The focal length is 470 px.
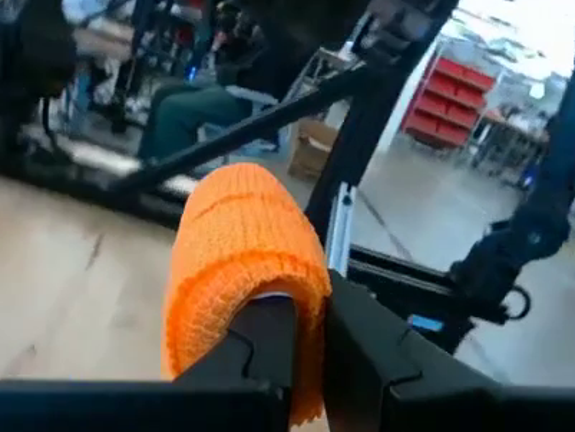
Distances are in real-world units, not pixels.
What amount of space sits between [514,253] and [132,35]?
74.61 inches

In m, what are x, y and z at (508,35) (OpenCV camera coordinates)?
(2.150, -1.769, 4.657)

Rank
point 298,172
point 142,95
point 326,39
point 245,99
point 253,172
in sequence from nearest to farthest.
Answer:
point 253,172 → point 326,39 → point 245,99 → point 142,95 → point 298,172

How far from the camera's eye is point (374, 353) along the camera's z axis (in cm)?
6.7

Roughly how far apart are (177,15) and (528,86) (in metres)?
3.65

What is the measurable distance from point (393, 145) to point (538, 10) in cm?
184.8

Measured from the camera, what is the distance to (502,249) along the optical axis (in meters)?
0.59

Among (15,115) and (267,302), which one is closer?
(267,302)

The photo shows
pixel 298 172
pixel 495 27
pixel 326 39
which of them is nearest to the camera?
pixel 326 39

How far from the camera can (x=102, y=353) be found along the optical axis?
12.21 inches

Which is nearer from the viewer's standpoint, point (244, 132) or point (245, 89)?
point (244, 132)

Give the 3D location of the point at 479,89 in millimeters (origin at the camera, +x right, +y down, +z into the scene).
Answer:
(1941, -1283, 4836)

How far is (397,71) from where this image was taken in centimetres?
47.7

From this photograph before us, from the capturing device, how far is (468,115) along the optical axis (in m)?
4.91

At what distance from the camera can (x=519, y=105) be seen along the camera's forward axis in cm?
482.0

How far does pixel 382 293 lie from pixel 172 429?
22.35 inches

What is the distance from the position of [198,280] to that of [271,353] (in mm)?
29

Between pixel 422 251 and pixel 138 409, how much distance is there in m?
3.37

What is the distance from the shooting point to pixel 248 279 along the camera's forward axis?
0.288ft

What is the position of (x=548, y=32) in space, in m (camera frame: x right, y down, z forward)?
(2.490, -1.760, 4.582)

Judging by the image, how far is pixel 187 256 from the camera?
3.92 inches

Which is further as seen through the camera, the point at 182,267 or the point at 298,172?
the point at 298,172

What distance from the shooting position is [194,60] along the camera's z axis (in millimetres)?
2837
